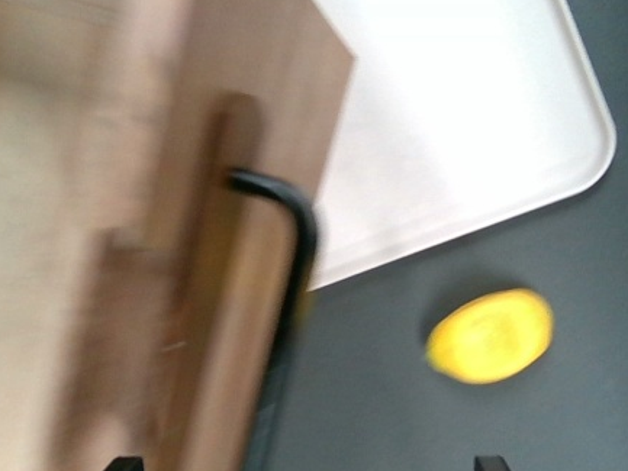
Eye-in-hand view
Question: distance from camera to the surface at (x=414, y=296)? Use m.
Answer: Approx. 0.412 meters

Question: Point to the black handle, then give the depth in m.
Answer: (x=295, y=278), 0.166 meters

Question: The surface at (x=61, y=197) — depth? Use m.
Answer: Approx. 0.241 meters

